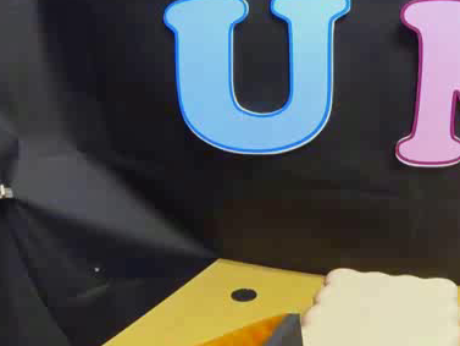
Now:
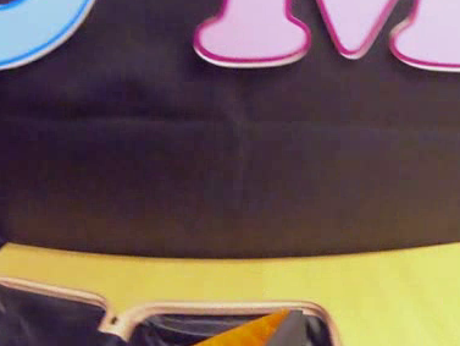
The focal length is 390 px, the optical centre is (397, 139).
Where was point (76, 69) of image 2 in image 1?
[310, 157]
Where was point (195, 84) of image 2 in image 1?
[394, 175]
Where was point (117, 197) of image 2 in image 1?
[327, 236]
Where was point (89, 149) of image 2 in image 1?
[313, 206]
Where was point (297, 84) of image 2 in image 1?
[456, 176]
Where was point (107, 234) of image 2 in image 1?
[311, 259]
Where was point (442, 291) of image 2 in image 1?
out of view
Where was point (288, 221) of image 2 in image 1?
[443, 260]
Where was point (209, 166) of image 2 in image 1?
[395, 222]
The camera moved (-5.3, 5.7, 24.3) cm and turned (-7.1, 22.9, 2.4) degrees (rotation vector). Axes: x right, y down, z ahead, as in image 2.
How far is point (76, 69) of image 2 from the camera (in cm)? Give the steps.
Same point in image 1: (310, 157)
Lens distortion: too large to triangulate
Depth by eye ≈ 30.3 cm
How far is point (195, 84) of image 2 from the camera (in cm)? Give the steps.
Same point in image 1: (394, 175)
Lens distortion: too large to triangulate
Depth by eye ≈ 36.6 cm
